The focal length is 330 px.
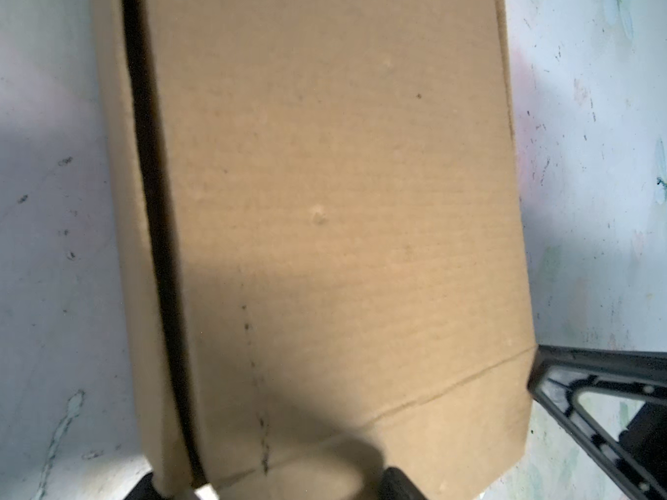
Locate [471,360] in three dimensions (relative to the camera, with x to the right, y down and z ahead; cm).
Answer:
(4.9, 3.8, 12.9)

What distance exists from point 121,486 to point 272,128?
0.120 meters

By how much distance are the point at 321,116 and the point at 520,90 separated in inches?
10.49

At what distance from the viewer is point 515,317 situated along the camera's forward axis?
14.8 centimetres

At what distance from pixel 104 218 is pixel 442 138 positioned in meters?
0.122

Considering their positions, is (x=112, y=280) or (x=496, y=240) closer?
(x=112, y=280)

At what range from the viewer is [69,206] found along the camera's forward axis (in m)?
0.098

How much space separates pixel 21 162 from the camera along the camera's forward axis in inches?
3.61

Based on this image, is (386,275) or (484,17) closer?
(386,275)

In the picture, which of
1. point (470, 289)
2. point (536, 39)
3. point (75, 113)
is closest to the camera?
point (75, 113)

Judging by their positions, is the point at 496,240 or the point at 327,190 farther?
the point at 496,240

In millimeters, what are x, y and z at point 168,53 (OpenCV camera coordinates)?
(-38, -42, 75)

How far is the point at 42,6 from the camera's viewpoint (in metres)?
0.101

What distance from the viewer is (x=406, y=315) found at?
11.0 cm

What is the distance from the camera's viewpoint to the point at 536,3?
0.335 metres

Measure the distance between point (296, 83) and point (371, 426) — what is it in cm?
9.4

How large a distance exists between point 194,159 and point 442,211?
87 mm

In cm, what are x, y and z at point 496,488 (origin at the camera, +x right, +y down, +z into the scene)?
(11.4, 15.9, 24.5)

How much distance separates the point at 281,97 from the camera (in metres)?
0.091

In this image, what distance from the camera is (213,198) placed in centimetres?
7.6

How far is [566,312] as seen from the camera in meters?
0.334

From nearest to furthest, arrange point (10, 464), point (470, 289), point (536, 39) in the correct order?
1. point (10, 464)
2. point (470, 289)
3. point (536, 39)

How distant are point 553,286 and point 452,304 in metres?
0.242
